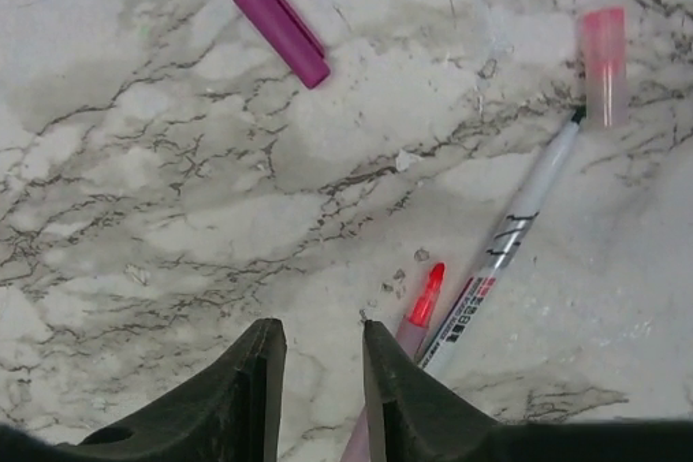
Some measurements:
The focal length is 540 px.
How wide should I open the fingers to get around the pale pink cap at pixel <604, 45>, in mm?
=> 13
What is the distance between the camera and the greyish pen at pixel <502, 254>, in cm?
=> 20.2
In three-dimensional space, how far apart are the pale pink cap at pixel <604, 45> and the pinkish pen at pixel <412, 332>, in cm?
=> 12.5
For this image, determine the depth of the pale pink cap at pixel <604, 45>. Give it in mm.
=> 185
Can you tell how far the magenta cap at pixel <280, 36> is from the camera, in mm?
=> 190
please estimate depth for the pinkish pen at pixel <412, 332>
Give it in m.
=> 0.214
